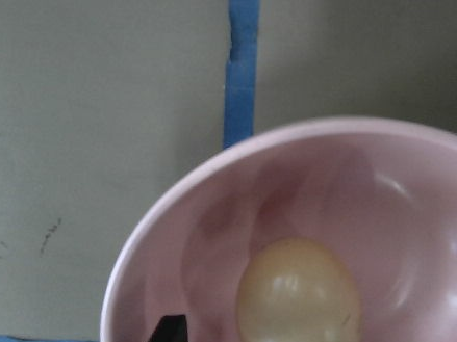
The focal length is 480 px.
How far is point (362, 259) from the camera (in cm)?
18.1
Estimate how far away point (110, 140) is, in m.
0.170
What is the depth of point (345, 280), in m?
0.163
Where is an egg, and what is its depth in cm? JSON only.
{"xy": [298, 297], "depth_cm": 15.7}
